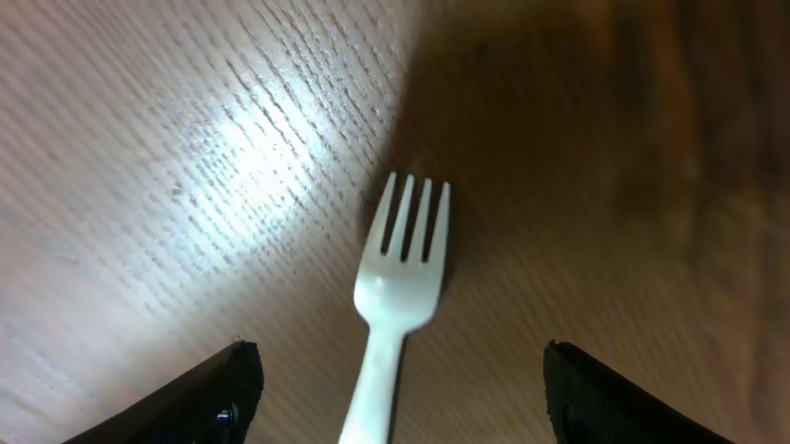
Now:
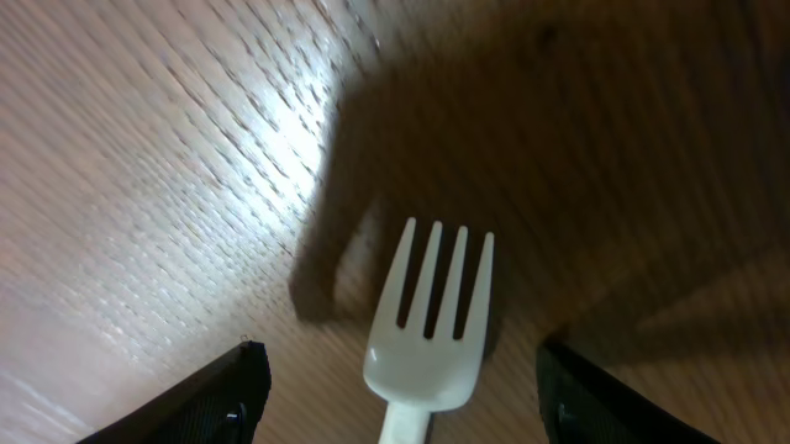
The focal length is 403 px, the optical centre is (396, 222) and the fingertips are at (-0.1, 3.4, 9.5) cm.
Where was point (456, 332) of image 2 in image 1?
[423, 256]
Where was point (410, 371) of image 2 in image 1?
[388, 295]
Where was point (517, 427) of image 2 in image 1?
[468, 348]
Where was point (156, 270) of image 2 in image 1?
[185, 224]
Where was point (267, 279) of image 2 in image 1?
[279, 227]
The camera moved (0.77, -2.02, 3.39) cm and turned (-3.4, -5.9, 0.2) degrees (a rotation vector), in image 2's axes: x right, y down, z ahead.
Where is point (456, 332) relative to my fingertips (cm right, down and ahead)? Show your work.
Same point in image 1: (423, 256)
Lens distortion: small
Corrected for the turn = (423, 256) rotated by (3.4, 5.9, -0.2) degrees = (465, 232)
Disparity in y = 232 - 332 = -100 px
Pixels from centre = 232 - 222 = 10 px
Depth = (focal length × move down - pixels from centre × move ahead) / disparity = (403 × (-2.02) - 10 × 3.39) / (-100) = (-814.06 - 33.9) / (-100) = -847.96 / (-100) = 8.5 cm
Right of the camera = (x - centre x) × depth / focal length = (456 - 396) × 8.5 / 403 = 1.3 cm
Down from the camera = (y - centre y) × depth / focal length = (332 - 222) × 8.5 / 403 = 2.3 cm
Offset = (right, down, depth) - fingertips = (1.3, 2.3, 8.5) - (-0.1, 3.4, 9.5) = (1.4, -1.1, -1.0) cm
Would the fingertips close on that exact spot? maybe
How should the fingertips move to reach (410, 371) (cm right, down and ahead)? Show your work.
Same point in image 1: (388, 295)
Lens distortion: small
Corrected for the turn = (388, 295) rotated by (3.4, 5.9, -0.2) degrees = (430, 271)
Disparity in y = 271 - 371 = -100 px
Pixels from centre = 271 - 222 = 49 px
Depth = (focal length × move down - pixels from centre × move ahead) / disparity = (403 × (-2.02) - 49 × 3.39) / (-100) = (-814.06 - 166.11) / (-100) = -980.17 / (-100) = 9.8 cm
Right of the camera = (x - centre x) × depth / focal length = (410 - 396) × 9.8 / 403 = 0.3 cm
Down from the camera = (y - centre y) × depth / focal length = (371 - 222) × 9.8 / 403 = 3.6 cm
Offset = (right, down, depth) - fingertips = (0.3, 3.6, 9.8) - (-0.1, 3.4, 9.5) = (0.4, 0.2, 0.3) cm
Would the fingertips close on that exact spot? yes
